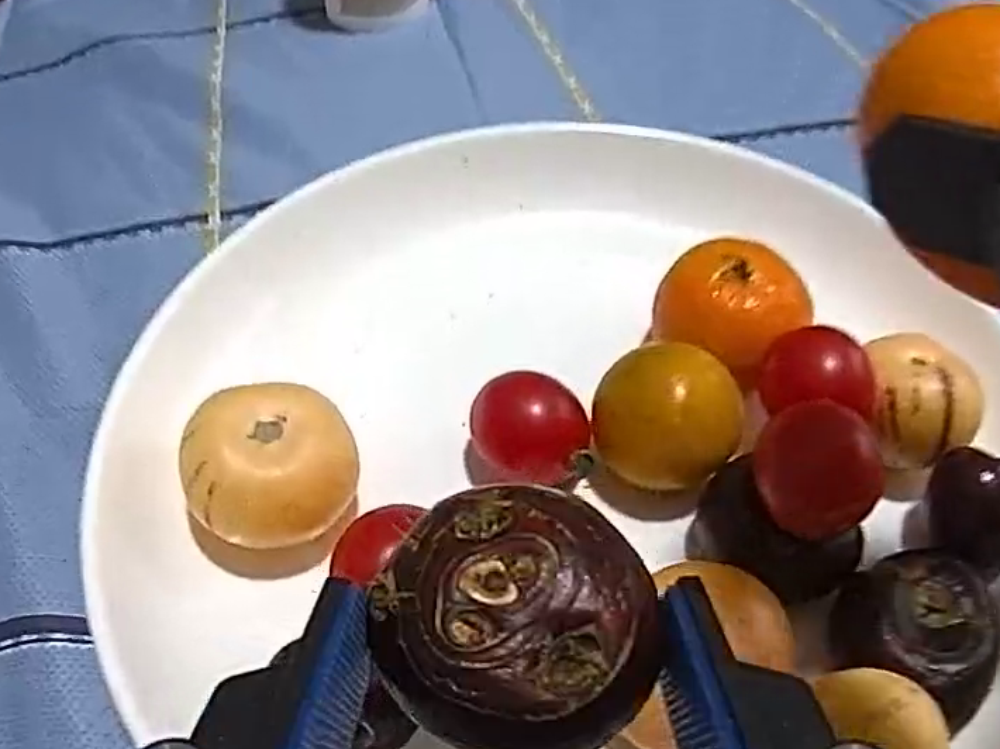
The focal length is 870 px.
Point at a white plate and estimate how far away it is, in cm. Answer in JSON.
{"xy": [440, 265], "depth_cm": 26.8}
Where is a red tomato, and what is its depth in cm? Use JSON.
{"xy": [816, 461], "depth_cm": 17.7}
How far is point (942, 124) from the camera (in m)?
0.09
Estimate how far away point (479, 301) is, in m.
0.27
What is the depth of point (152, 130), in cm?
34.9
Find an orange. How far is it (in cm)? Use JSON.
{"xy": [988, 68], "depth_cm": 9.5}
